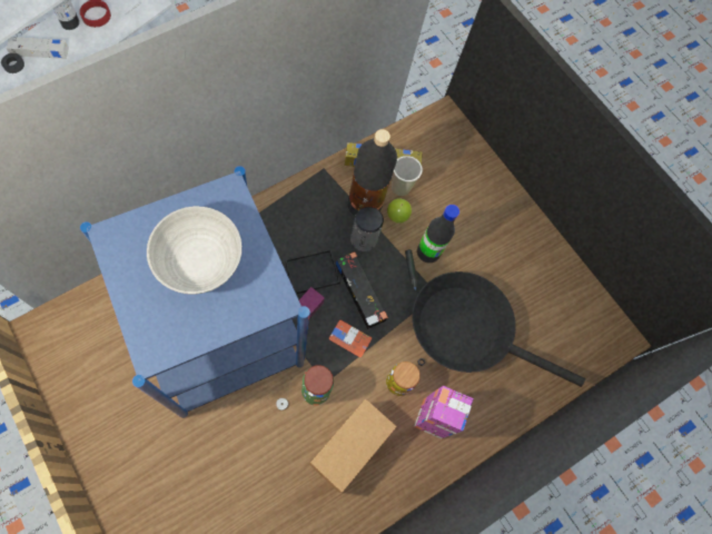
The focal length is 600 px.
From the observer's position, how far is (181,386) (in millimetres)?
1106

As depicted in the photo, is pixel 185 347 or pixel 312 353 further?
pixel 312 353

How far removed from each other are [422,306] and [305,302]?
279 mm

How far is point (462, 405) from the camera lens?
1186 mm

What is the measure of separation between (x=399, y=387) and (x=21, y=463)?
1.379 metres

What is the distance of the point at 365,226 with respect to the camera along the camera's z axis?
1.365m

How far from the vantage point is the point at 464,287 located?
4.795ft

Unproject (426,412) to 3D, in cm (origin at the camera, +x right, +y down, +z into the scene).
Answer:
(14.6, 30.2, 125.7)

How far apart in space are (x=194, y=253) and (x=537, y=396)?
860 millimetres

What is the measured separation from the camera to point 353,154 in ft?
4.987

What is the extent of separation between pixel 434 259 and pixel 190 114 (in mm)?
676

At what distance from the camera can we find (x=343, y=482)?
1.197 meters

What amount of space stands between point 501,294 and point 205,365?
707mm

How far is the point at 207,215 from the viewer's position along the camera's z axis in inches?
38.17

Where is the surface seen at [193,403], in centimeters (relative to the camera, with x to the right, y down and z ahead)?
(-35.9, 30.0, 129.3)

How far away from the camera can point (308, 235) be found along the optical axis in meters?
1.476

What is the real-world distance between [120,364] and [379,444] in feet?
1.985

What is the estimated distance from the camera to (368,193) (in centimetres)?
137.4

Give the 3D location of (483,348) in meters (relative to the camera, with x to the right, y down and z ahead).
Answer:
(0.295, 0.190, 1.415)
